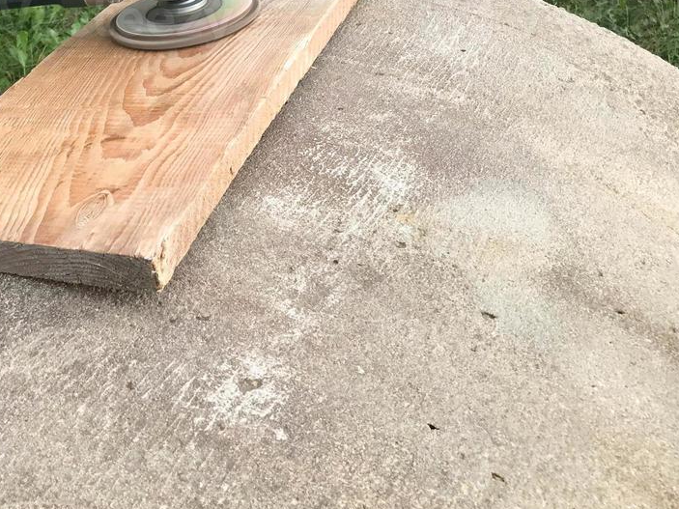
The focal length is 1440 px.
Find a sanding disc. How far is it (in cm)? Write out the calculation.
Position in the image: (185, 20)
Endpoints: (111, 34), (258, 5)
Apparent span = sqrt((258 - 111)^2 + (34 - 5)^2) = 150 px
True span: about 12.6 cm
Distance = focal length * true span / apparent span = 1440 * 12.6 / 150 = 121.0 cm
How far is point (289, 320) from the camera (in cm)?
99.0
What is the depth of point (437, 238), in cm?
107.1
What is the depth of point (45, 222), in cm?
99.4
